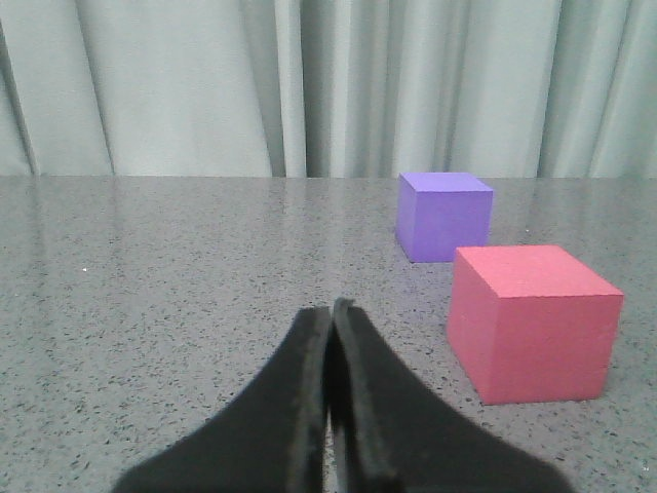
depth of pixel (51,172)
[1] 102.0 centimeters [2] 39.2 centimeters [3] 63.2 centimeters
Answer: [3]
Is the camera more than 100 centimeters away from pixel (260,90)?
[1] No [2] Yes
Answer: [1]
Straight-line distance, pixel (51,172) to pixel (391,137)?
[1] 27.1 centimeters [2] 43.5 centimeters [3] 69.8 centimeters
Answer: [2]
Does the camera see pixel (385,200) at a greater distance than pixel (391,137)?
[1] Yes [2] No
Answer: [2]
